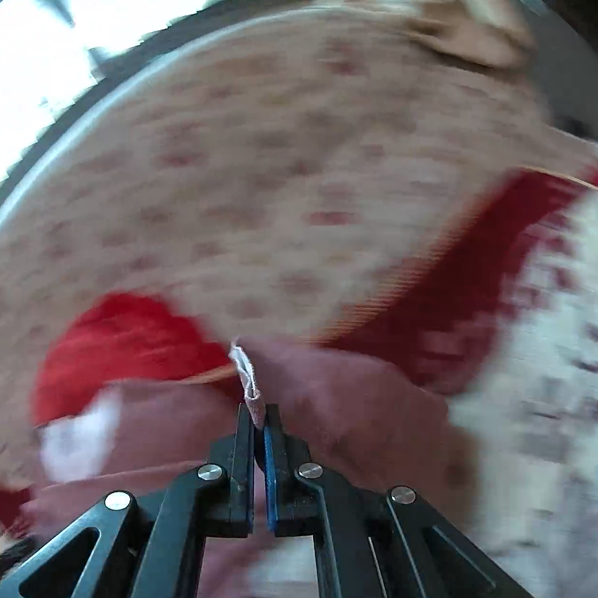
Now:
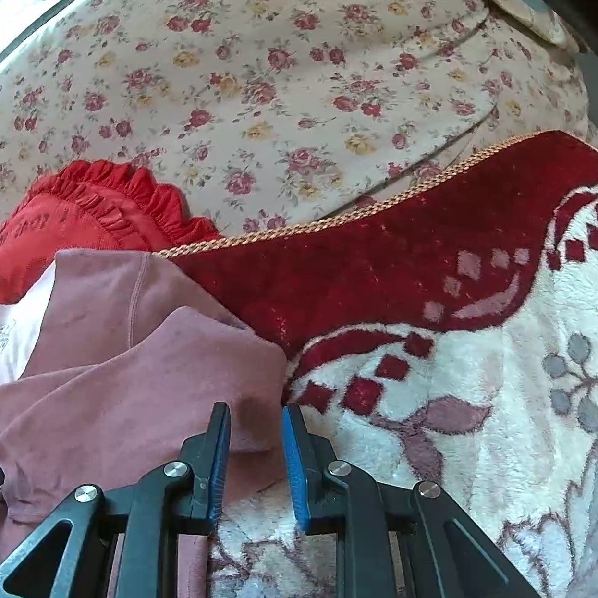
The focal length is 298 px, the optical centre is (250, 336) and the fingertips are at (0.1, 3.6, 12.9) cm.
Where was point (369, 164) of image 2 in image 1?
[350, 273]
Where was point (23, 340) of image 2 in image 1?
[87, 449]
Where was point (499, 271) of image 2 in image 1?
[465, 341]
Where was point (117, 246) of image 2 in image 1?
[159, 369]
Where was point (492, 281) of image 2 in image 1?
[459, 351]
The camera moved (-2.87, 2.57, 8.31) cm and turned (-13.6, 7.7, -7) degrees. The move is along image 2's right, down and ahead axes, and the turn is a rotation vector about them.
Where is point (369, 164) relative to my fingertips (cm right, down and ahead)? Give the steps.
In image 1: (350, 273)
Lens distortion: too large to triangulate
Depth: about 22.6 cm
Right of the camera: about 11.1 cm
Down from the camera: about -16.0 cm
Offset = (right, down, depth) - fingertips = (11.1, -16.0, 22.6) - (0.1, 3.6, 12.9) = (11.0, -19.6, 9.7) cm
Is that point where the fingertips would close? no
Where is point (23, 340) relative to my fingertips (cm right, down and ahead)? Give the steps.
In image 1: (87, 449)
Lens distortion: too large to triangulate
Depth: about 20.4 cm
Right of the camera: about -19.7 cm
Down from the camera: about 0.4 cm
Offset = (right, down, depth) - fingertips = (-19.7, 0.4, 20.4) - (0.1, 3.6, 12.9) = (-19.8, -3.2, 7.5) cm
Is that point where the fingertips would close? no
